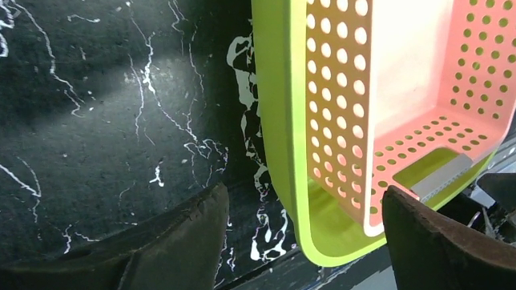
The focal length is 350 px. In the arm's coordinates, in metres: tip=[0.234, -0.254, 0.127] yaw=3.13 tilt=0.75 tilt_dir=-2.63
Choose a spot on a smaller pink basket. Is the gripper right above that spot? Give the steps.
Smaller pink basket: pixel (425, 21)
Spot straight below the gripper: (197, 109)
Gap right in the image: about 0.225 m
Gap up in the image: about 0.032 m
Image right, in the arm's axes = (cos(yaw), sin(yaw)) = (cos(3.13), sin(3.13)) = (-1.000, 0.012)
Image up, in the arm's axes = (-sin(yaw), cos(yaw)) = (-0.012, -1.000)
Move = gap right * image right + gap up * image up = 0.225 * (-1.000, 0.012) + 0.032 * (-0.012, -1.000) = (-0.225, -0.029) m
Goal = tip + move = (0.234, -0.254) + (-0.225, -0.029) = (0.009, -0.283) m
Length of the move = sqrt((-0.225)^2 + (-0.029)^2) = 0.227 m
Lined up (within 0.02 m)? 0.227 >= 0.02, so no
